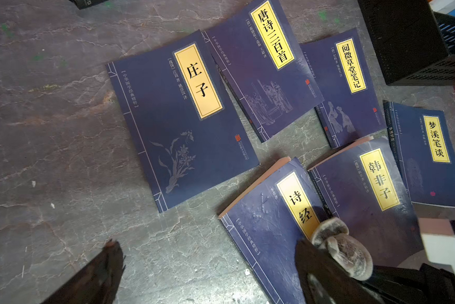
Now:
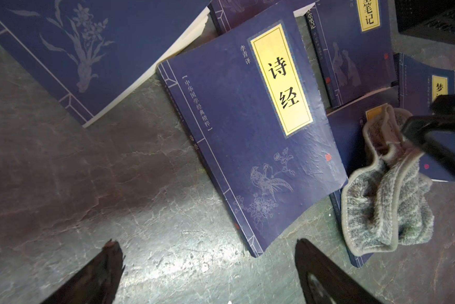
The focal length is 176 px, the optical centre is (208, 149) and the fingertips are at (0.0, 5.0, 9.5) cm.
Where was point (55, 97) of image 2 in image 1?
[152, 192]
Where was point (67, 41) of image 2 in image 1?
[170, 162]
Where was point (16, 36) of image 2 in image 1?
[148, 155]
